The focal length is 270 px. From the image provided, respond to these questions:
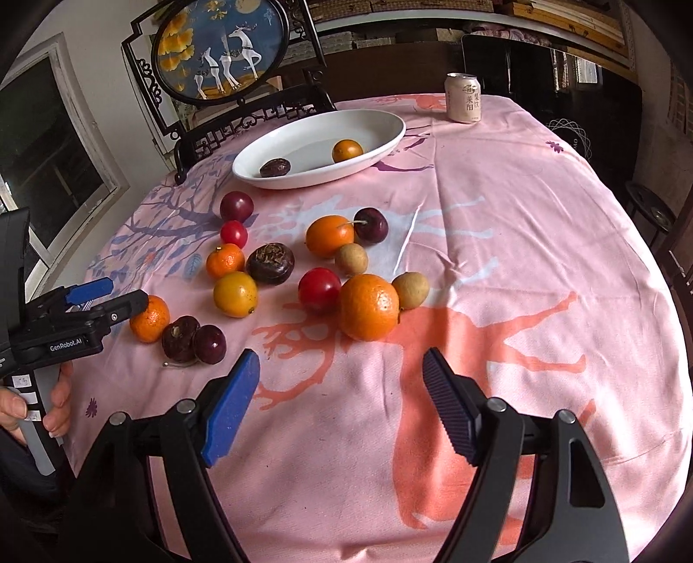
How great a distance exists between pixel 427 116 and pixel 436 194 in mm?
283

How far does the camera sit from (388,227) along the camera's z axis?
214 millimetres

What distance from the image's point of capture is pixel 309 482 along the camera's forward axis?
118 mm

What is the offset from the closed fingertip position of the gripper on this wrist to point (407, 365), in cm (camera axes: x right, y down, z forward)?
(3.8, 1.4, 2.4)

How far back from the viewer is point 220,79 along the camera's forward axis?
40.8cm

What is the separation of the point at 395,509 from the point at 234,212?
30.6 centimetres

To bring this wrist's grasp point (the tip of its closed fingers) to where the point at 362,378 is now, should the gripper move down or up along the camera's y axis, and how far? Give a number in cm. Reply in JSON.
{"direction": "down", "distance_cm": 2.1}

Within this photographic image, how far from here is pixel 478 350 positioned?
0.476ft

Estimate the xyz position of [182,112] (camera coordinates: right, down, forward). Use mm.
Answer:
(-989, -1046, 1168)

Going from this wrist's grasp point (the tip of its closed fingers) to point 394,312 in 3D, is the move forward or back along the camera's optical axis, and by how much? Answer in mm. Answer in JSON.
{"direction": "forward", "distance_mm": 24}

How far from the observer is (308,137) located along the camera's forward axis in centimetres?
41.9

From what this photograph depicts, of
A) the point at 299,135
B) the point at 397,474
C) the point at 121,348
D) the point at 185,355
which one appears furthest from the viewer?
the point at 299,135

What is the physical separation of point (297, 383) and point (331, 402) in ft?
0.09

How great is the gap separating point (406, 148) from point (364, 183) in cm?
10.4

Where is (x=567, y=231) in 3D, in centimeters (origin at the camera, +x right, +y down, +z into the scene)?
(21.0, -4.9, 18.0)

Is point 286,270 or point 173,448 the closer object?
point 173,448

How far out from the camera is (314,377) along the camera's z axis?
16.2 cm

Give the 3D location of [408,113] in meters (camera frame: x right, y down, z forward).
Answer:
(0.129, -0.334, 0.438)

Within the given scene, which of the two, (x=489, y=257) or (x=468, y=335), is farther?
(x=489, y=257)

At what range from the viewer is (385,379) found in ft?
0.50

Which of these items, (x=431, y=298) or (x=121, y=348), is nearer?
(x=431, y=298)

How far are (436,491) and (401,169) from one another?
31.5 centimetres

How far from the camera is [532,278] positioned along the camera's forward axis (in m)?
0.16

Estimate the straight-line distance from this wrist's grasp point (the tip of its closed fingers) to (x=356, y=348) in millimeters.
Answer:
40

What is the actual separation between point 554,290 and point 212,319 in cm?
27.8

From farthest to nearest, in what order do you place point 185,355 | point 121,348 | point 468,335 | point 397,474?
point 121,348 > point 185,355 > point 468,335 > point 397,474

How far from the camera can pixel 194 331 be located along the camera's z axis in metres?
0.19
